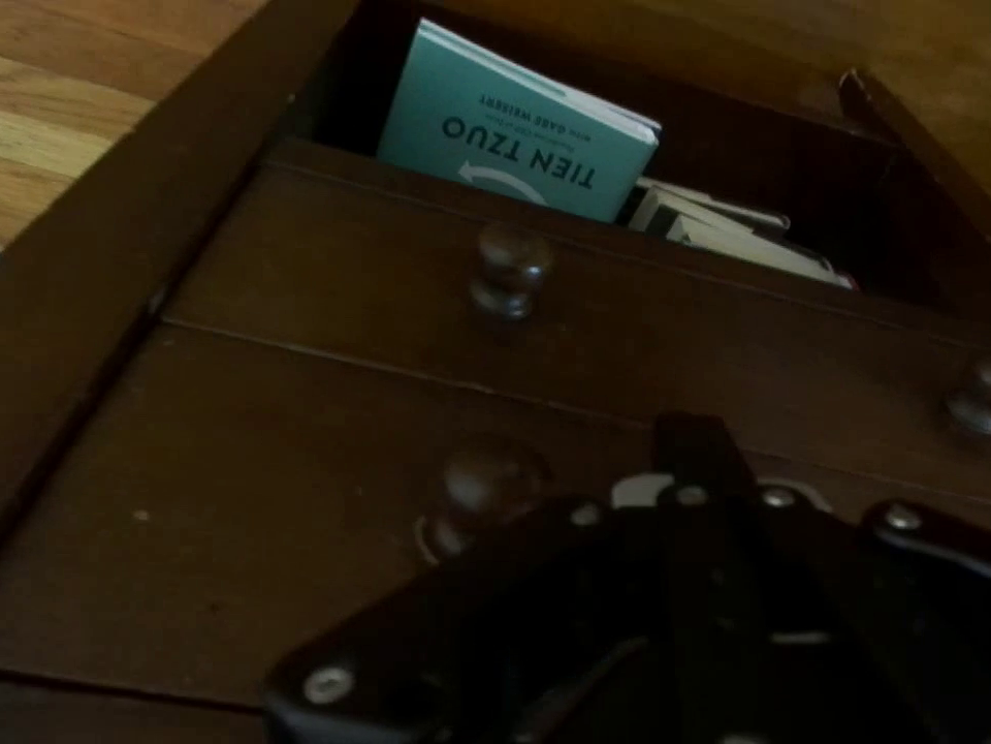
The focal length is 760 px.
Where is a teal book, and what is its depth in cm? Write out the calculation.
Pixel: (499, 130)
Opposite edges: (398, 87), (630, 191)
Size in the image = √((630 − 398)² + (191 − 87)²) = 254 px
Real size ≈ 15.6 cm
Distance from the camera = focal length × real size / size in the image = 760 × 15.6 / 254 = 46.7 cm
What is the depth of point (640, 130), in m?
0.477
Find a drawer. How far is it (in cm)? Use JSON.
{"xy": [333, 270], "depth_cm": 24.1}
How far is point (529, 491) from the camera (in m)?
0.170
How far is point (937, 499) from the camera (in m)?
0.247
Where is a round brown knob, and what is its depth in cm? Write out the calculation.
Pixel: (513, 249)
Opposite edges: (499, 316), (520, 229)
Size in the image = √((520 − 499)² + (316 − 229)²) = 89 px
Real size ≈ 2.9 cm
Distance from the camera = focal length × real size / size in the image = 760 × 2.9 / 89 = 24.8 cm
